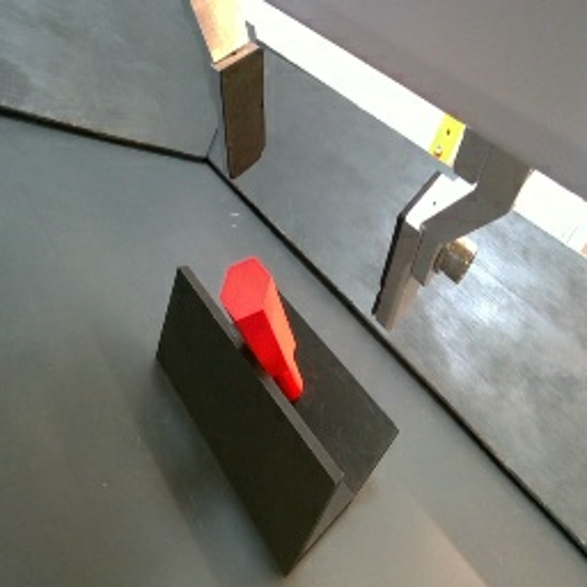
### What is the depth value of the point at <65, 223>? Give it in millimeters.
267 mm.

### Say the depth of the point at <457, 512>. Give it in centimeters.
24.6 cm.

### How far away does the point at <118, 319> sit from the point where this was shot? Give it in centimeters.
22.4 cm.

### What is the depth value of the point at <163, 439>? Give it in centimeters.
18.1 cm.

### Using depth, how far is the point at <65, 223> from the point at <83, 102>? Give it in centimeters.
18.0 cm.

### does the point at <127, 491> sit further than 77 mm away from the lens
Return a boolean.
True

